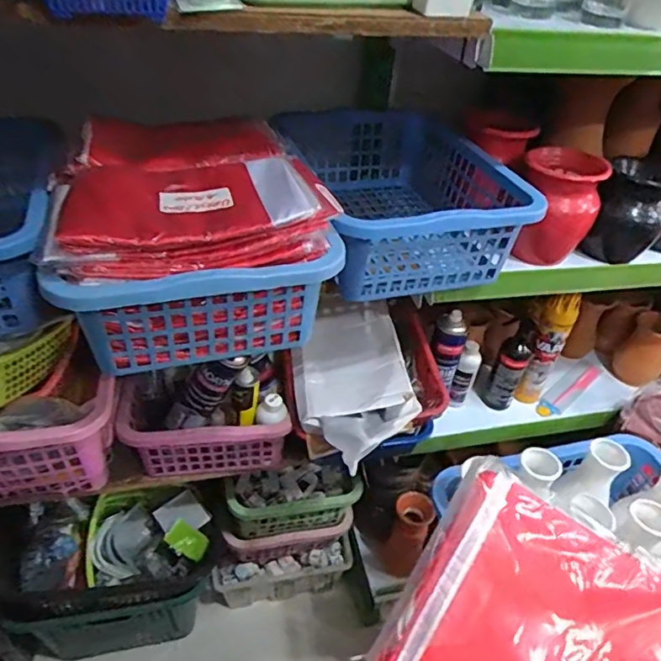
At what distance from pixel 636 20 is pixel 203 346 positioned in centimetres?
69.7

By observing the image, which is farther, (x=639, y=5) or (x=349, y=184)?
(x=349, y=184)

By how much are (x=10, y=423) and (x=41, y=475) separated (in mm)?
116

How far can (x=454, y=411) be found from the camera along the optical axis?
1.190 m

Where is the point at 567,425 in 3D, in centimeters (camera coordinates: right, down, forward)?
(53.2, 21.4, 119.8)

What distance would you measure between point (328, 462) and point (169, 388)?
435 millimetres

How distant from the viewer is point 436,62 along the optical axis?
88.3cm

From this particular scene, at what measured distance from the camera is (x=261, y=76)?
95.7 centimetres

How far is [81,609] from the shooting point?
109.3 centimetres

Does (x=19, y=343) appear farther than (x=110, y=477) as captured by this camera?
No

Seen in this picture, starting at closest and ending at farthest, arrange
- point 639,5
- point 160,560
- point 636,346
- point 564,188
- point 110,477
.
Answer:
point 639,5
point 564,188
point 110,477
point 160,560
point 636,346

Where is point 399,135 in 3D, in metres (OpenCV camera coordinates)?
(0.128, -0.363, 0.996)

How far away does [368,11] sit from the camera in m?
0.555

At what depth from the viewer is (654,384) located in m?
1.148

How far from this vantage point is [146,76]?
2.517ft

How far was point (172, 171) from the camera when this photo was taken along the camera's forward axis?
25.97 inches

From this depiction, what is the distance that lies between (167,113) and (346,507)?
94.2 centimetres

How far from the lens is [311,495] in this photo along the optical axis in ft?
4.181

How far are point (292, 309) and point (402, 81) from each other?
548mm

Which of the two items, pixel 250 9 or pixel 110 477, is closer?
pixel 250 9

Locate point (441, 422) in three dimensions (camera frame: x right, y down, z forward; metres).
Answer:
(0.242, 0.202, 1.168)

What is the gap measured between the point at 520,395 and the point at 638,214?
0.479 metres

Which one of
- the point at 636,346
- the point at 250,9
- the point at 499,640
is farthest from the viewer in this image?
the point at 636,346
